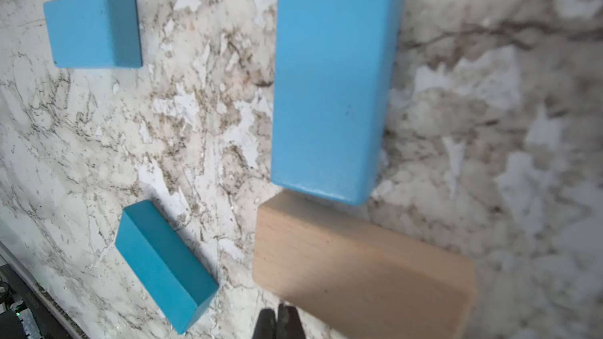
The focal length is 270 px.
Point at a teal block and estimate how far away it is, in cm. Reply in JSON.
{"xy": [167, 266], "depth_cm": 12.6}
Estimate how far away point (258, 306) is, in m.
0.120
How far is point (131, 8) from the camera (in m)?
0.117
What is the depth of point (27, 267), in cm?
32.4
